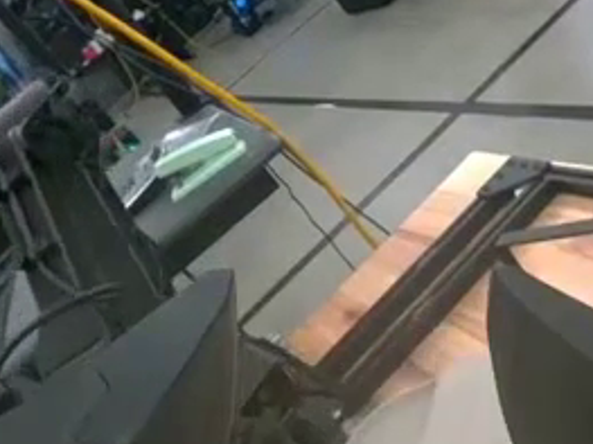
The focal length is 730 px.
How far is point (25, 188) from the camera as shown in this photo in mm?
564

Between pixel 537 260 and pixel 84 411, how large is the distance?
0.659m

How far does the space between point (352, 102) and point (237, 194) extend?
3.242m

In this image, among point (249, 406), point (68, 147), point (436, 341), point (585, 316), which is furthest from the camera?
point (436, 341)

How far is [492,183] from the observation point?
777mm

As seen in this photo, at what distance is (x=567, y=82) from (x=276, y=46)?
3535 mm

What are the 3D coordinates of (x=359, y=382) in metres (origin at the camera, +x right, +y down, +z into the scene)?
(0.058, 0.146, 0.683)

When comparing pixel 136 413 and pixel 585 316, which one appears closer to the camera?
pixel 136 413

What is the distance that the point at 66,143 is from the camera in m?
0.603

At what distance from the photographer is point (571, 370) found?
82 millimetres

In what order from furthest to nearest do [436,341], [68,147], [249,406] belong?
1. [436,341]
2. [68,147]
3. [249,406]

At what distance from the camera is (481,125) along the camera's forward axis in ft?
9.710

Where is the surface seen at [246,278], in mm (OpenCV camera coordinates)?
(-216, 241, 3229)

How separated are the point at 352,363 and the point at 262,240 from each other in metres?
2.725

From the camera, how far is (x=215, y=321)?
86mm

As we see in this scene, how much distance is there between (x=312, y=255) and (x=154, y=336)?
2921 millimetres

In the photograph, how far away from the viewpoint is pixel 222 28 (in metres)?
5.620

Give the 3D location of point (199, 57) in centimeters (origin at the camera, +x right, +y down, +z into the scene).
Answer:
(-76.0, -129.7, 568.1)

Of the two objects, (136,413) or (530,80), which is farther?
(530,80)

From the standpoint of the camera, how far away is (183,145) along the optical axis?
101.4 centimetres

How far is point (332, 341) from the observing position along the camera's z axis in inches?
29.94

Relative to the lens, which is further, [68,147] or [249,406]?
[68,147]

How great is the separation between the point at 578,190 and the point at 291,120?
3.974 metres
